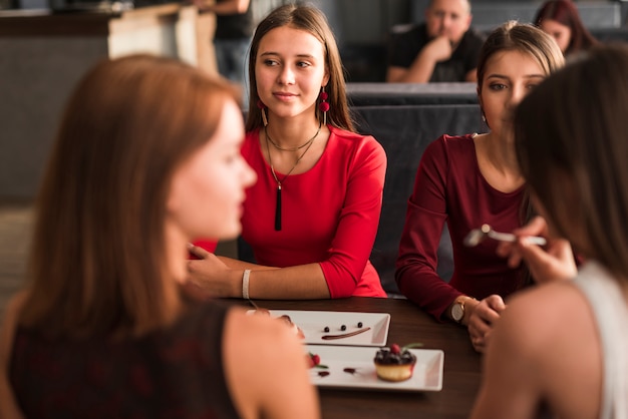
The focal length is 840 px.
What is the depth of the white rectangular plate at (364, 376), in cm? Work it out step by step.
Opposite edges: (309, 370), (443, 375)
Real size ≈ 23.3 cm
Apparent size = sqrt((443 - 309)^2 + (375 - 370)^2) = 134 px
Depth = focal length * real size / apparent size = 840 * 23.3 / 134 = 146.1 cm
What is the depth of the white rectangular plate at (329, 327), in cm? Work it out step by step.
Opposite edges: (268, 312), (390, 317)
Real size ≈ 24.5 cm
Apparent size = sqrt((390 - 268)^2 + (317 - 312)^2) = 122 px
Depth = focal length * real size / apparent size = 840 * 24.5 / 122 = 168.7 cm
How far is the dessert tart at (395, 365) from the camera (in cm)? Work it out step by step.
Opposite edges: (373, 361), (416, 361)
Real size ≈ 7.3 cm
Apparent size = 416 - 373 = 43 px
Depth = focal length * real size / apparent size = 840 * 7.3 / 43 = 142.6 cm
